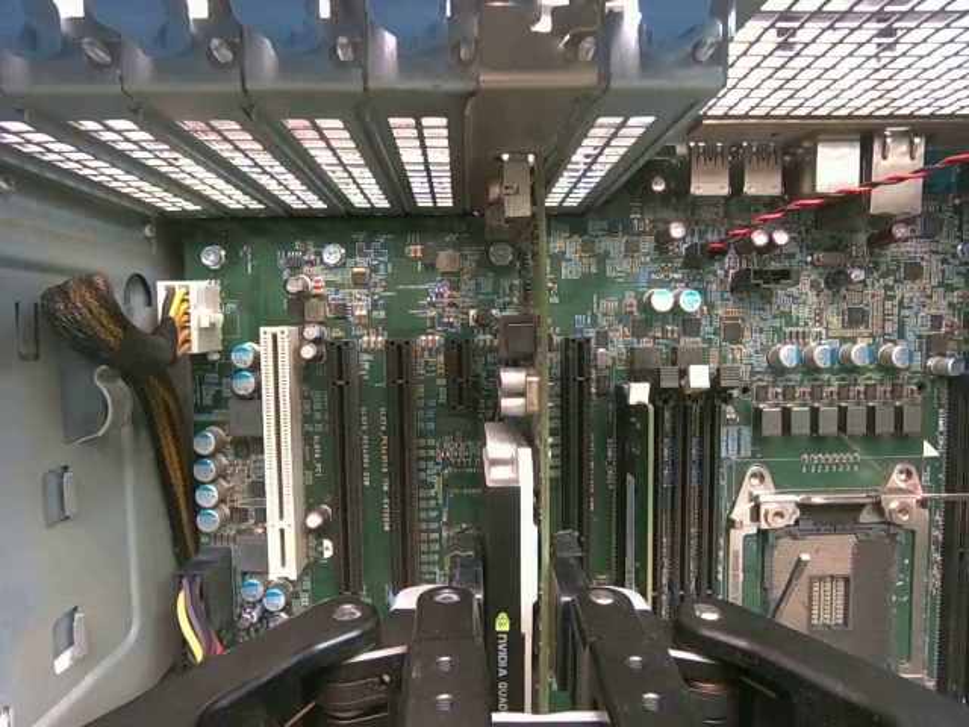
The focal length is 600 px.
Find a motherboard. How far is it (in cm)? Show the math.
Pixel: (751, 405)
Endpoints: (190, 387), (945, 432)
Apparent span = sqrt((945 - 190)**2 + (432 - 387)**2) = 756 px
Actual span ~ 27.6 cm
Depth = focal length * actual span / apparent span = 600 * 27.6 / 756 = 21.9 cm
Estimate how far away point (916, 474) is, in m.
0.220
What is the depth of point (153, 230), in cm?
19.9
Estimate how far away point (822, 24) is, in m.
0.121
